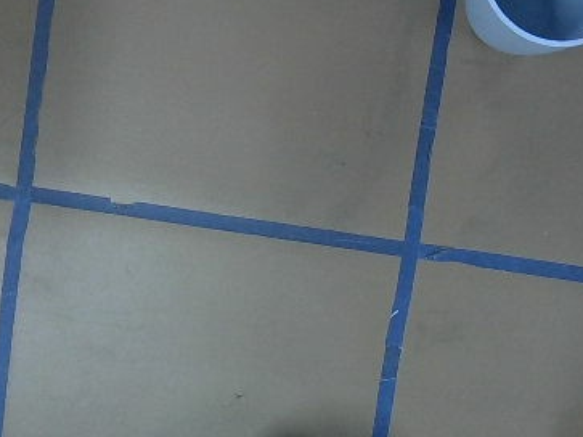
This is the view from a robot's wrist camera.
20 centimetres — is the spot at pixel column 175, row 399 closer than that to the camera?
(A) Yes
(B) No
B

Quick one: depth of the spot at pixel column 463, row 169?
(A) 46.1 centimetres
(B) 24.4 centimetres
A

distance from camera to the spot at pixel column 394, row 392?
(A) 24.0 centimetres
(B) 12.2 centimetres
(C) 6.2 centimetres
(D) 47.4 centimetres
D

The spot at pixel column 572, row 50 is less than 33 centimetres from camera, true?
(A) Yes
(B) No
B

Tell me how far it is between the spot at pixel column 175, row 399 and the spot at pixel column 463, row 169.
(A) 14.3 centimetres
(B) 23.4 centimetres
B

